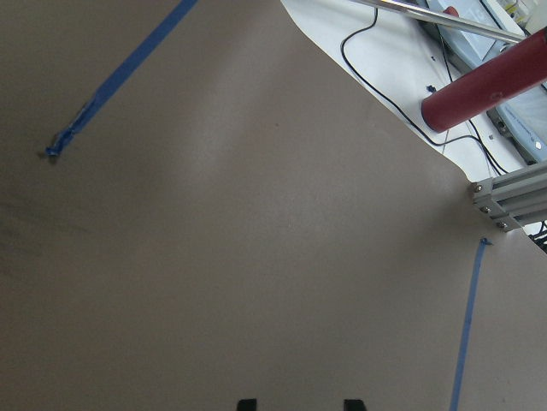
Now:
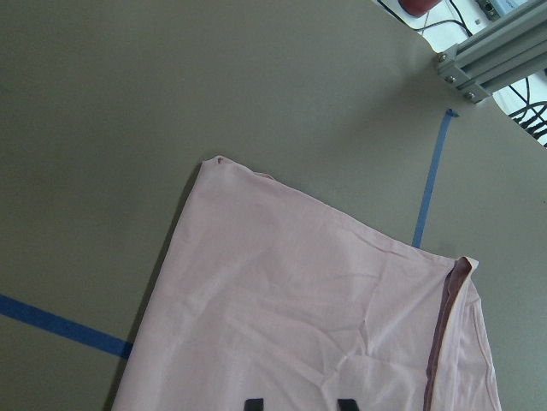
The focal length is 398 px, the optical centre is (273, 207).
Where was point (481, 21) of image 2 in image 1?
[494, 137]
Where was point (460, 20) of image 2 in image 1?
[476, 136]
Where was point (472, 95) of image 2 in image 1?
[504, 225]
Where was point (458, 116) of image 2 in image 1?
[491, 244]
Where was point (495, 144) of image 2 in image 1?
[523, 271]
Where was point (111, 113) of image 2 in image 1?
[183, 251]
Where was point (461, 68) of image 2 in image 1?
[498, 201]
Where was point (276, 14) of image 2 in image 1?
[333, 147]
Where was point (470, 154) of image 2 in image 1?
[502, 282]
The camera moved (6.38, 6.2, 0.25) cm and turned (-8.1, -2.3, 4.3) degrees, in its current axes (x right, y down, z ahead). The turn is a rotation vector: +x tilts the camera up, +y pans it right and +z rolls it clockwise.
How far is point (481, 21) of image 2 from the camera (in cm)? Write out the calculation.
Match in image 1: (494, 137)
Lens distortion: small
Without the rotation = (494, 137) rotated by (8.1, 2.3, -4.3) degrees = (516, 56)
Shift in x = 516 - 481 = 35 px
Pixels from centre = 516 - 273 = 243 px
Depth = (focal length × move right - pixels from centre × move ahead) / shift = (398 × 6.38 - 243 × 0.25) / 35 = (2539.24 - 60.75) / 35 = 2478.49 / 35 = 70.8 cm
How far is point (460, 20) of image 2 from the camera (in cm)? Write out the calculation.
Match in image 1: (476, 136)
Lens distortion: small
Without the rotation = (476, 136) rotated by (8.1, 2.3, -4.3) degrees = (497, 57)
Shift in x = 497 - 460 = 37 px
Pixels from centre = 497 - 273 = 224 px
Depth = (focal length × move right - pixels from centre × move ahead) / shift = (398 × 6.38 - 224 × 0.25) / 37 = (2539.24 - 56) / 37 = 2483.24 / 37 = 67.1 cm
